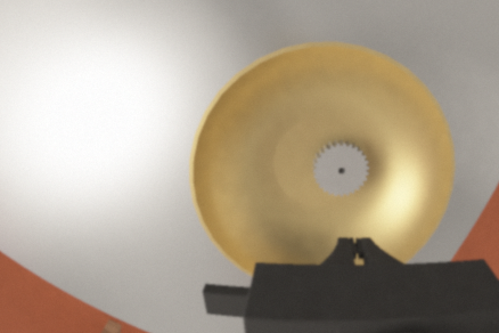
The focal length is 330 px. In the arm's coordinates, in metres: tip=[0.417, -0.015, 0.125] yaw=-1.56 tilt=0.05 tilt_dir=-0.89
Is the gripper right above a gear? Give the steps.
Gear: pixel (344, 175)
Spot straight below the gripper: (331, 171)
Error right in the picture ≈ 0.011 m
Error up in the picture ≈ -0.004 m
Picture right, in the arm's axes = (cos(yaw), sin(yaw)) = (cos(-1.56), sin(-1.56)) = (0.011, -1.000)
Picture up, in the arm's axes = (-sin(yaw), cos(yaw)) = (1.000, 0.011)
Move = error right * picture right + error up * picture up = 0.011 * (0.011, -1.000) + (-0.004) * (1.000, 0.011) = (-0.004, -0.011) m
Goal = tip + move = (0.417, -0.015) + (-0.004, -0.011) = (0.413, -0.026) m
Length of the move = sqrt((-0.004)^2 + (-0.011)^2) = 0.012 m
Lined up (within 0.02 m)? 0.012 < 0.02, so yes
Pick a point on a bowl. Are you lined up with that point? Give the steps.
Bowl: pixel (284, 138)
Spot straight below the gripper: (331, 171)
Error right in the picture ≈ -0.039 m
Error up in the picture ≈ 0.022 m
Picture right, in the arm's axes = (cos(yaw), sin(yaw)) = (cos(-1.56), sin(-1.56)) = (0.011, -1.000)
Picture up, in the arm's axes = (-sin(yaw), cos(yaw)) = (1.000, 0.011)
Move = error right * picture right + error up * picture up = -0.039 * (0.011, -1.000) + 0.022 * (1.000, 0.011) = (0.022, 0.039) m
Goal = tip + move = (0.417, -0.015) + (0.022, 0.039) = (0.439, 0.024) m
Length of the move = sqrt(0.022^2 + 0.039^2) = 0.045 m
Lined up (within 0.02 m)? 0.045 >= 0.02, so no
